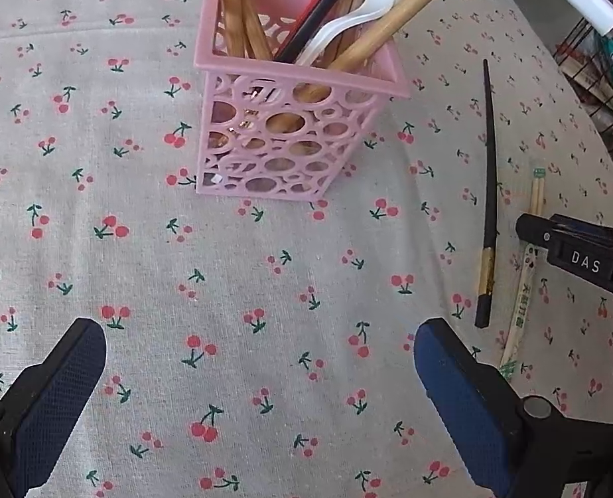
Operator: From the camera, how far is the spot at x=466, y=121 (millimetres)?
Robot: about 293 mm
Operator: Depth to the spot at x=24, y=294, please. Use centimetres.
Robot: about 16.4 cm
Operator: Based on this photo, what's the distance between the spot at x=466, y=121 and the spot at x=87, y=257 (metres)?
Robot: about 0.280 m
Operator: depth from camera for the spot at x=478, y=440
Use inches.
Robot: about 2.7 in
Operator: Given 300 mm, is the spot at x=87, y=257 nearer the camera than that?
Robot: yes
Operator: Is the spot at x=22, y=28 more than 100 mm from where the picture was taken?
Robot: yes
